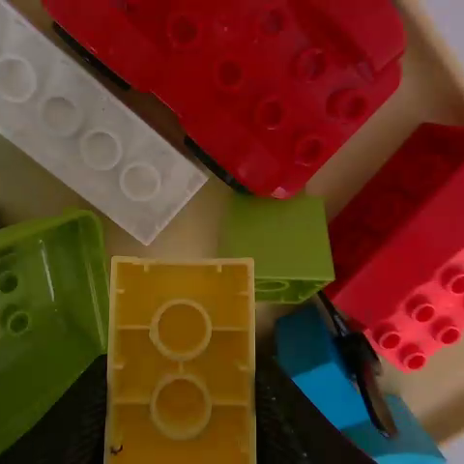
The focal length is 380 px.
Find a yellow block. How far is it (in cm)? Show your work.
Position in the image: (181, 361)
Edge pixels: (109, 360), (254, 360)
Size in pixels = 254 − 109 = 145 px
Actual size ≈ 3.1 cm
Distance from the camera = focal length × actual size / size in pixels = 380 × 3.1 / 145 = 8.1 cm
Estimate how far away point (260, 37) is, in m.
0.100
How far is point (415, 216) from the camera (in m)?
0.111
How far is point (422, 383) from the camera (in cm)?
17.4
